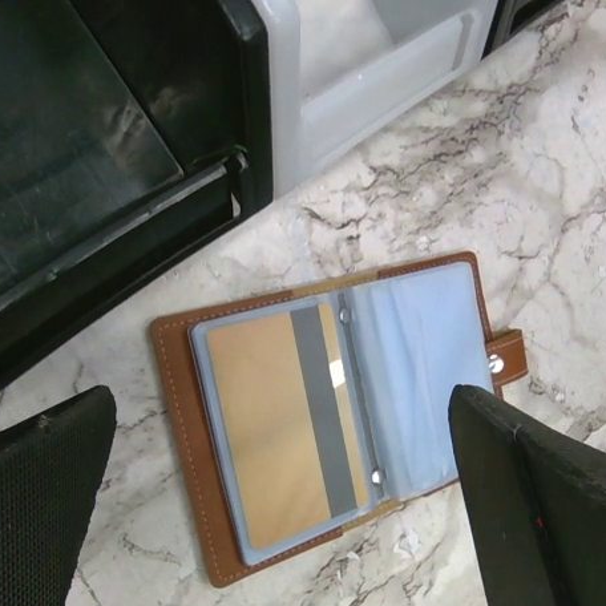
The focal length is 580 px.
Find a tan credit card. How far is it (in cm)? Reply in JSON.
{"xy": [282, 371], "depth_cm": 22.5}
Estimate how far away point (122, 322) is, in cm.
20.5
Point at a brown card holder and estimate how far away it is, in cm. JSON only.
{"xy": [227, 570], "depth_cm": 21.7}
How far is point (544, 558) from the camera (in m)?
0.093
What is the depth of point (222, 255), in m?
0.224
